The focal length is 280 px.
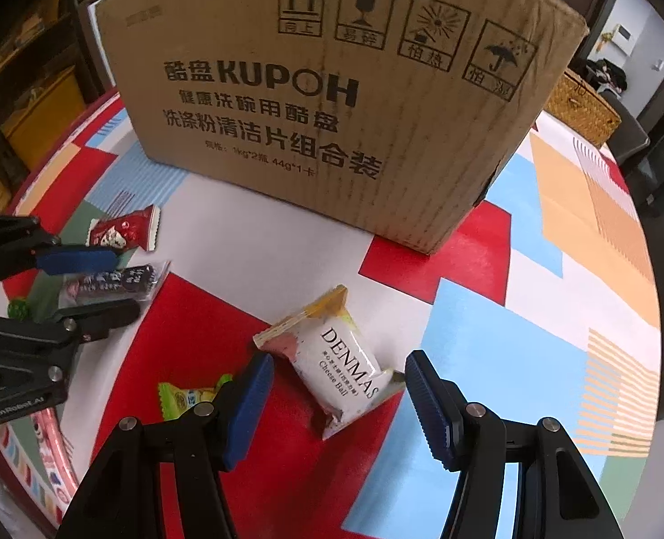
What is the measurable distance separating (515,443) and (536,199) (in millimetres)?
228

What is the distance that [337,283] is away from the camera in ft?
0.50

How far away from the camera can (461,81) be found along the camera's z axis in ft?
0.21

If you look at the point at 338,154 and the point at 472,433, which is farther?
the point at 338,154

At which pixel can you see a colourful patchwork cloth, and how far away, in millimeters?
(493, 331), 144 millimeters

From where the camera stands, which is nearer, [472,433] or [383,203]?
[472,433]

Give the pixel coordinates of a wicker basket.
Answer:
[582, 102]

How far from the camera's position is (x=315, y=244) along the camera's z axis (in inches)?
6.33

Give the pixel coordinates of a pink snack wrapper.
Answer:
[50, 430]

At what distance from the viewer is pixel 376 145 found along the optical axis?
10.3 cm

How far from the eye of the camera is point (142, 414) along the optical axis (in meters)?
0.11

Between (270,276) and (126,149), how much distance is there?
0.693ft

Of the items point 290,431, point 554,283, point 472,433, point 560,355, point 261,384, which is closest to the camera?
point 472,433

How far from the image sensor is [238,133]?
125 millimetres

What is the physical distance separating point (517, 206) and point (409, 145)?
6.18 inches

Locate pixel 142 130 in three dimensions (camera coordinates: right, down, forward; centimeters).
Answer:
(-13.7, -10.2, 14.6)

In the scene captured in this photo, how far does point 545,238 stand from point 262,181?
0.22 m

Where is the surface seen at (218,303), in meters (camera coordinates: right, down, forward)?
(-0.062, 0.018, 0.142)

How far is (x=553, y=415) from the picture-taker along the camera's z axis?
12.0cm

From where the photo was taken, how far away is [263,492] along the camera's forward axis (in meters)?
0.10
